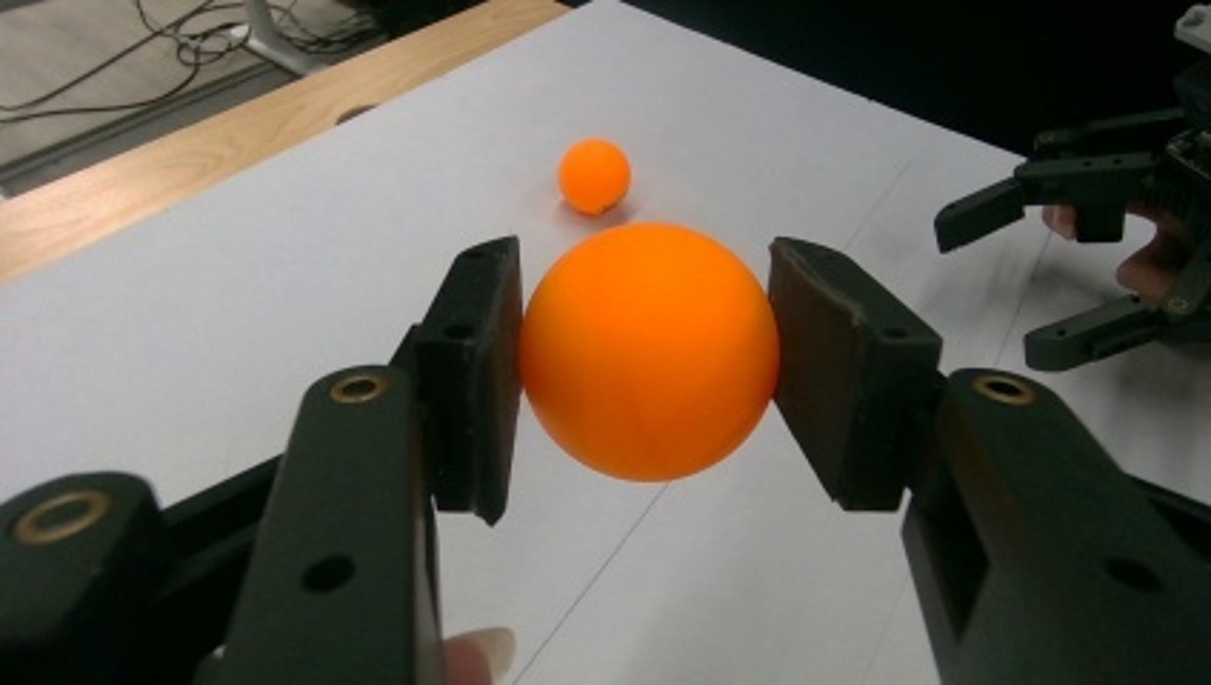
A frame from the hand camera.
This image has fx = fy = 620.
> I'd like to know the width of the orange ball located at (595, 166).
0.04 meters
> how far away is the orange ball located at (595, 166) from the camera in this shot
0.33 meters
